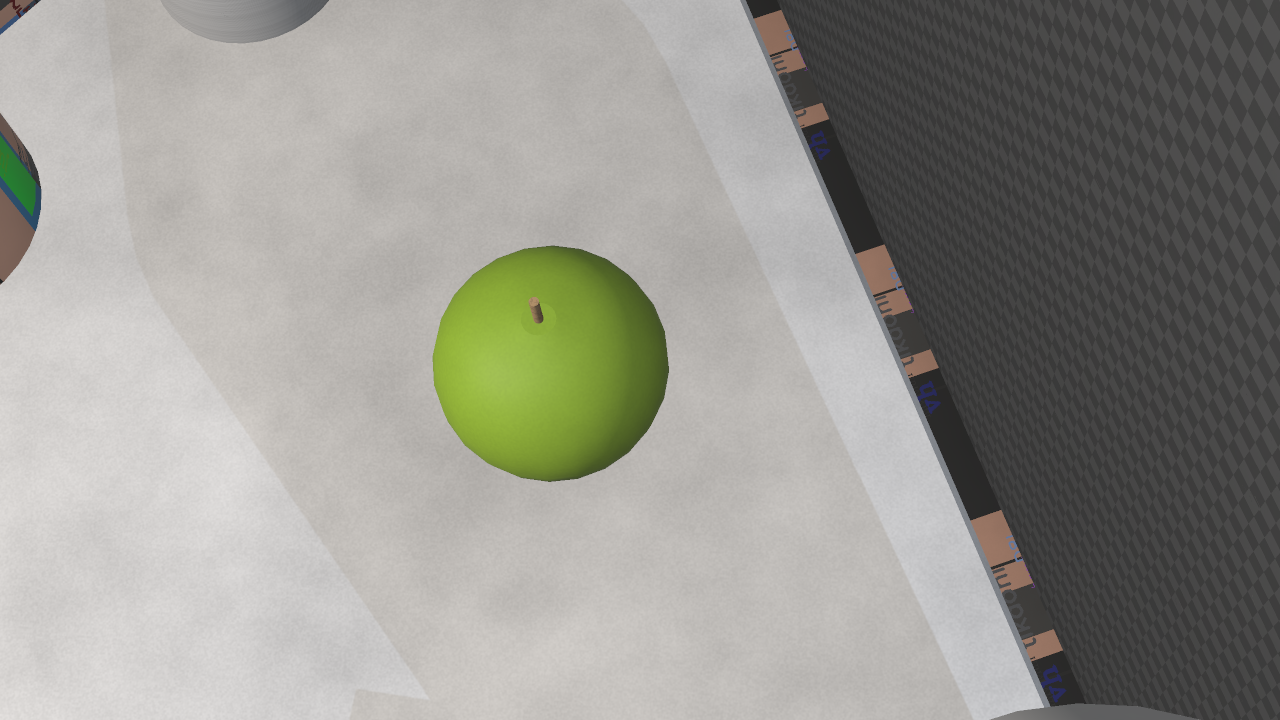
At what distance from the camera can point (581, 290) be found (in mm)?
463

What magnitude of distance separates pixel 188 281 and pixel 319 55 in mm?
80

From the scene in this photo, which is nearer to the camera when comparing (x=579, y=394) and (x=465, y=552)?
(x=579, y=394)

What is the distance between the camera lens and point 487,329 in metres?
0.461

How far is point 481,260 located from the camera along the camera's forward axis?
52.9 cm

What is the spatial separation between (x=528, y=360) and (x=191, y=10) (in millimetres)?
175

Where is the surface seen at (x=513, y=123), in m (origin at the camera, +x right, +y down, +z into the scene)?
(-0.037, -0.069, 0.546)

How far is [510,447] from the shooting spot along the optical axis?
46.4 centimetres

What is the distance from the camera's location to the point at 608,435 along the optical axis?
1.527 ft

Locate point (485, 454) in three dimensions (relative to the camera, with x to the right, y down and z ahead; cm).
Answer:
(-3.9, 2.4, 47.2)

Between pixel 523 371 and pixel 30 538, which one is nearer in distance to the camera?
pixel 523 371

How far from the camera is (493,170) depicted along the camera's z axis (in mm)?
540

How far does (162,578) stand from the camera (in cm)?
49.8

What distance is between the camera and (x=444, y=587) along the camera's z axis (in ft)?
1.615

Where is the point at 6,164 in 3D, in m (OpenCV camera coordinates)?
(-0.174, -0.054, 0.514)

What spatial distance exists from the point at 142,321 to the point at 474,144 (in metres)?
0.107

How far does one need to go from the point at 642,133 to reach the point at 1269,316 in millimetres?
312

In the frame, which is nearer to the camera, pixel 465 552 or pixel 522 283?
pixel 522 283

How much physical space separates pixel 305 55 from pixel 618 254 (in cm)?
11.7

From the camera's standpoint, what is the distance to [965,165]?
108.2 centimetres

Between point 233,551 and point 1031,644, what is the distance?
0.837 metres
